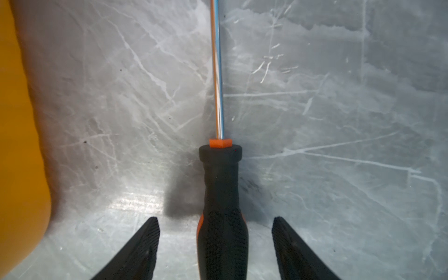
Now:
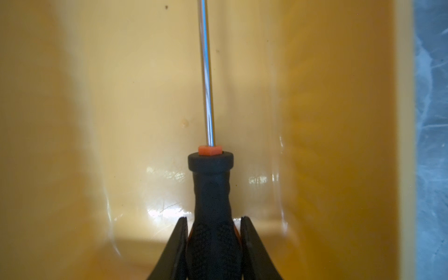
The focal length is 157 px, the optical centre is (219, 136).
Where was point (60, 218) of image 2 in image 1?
out of view
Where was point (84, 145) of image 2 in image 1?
out of view
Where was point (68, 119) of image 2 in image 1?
out of view
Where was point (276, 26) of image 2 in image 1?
out of view
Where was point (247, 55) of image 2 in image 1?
out of view
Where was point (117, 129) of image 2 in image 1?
out of view
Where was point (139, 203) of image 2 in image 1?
out of view
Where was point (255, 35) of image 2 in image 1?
out of view
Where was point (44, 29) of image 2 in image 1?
out of view
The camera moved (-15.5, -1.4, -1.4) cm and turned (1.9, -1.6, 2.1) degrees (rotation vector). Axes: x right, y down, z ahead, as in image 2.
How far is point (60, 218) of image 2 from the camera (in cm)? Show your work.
Same point in image 1: out of view, so can't triangulate
Estimated depth ≈ 9.3 cm
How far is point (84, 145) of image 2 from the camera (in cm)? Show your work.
Same point in image 1: out of view, so can't triangulate
Estimated depth ≈ 10.7 cm
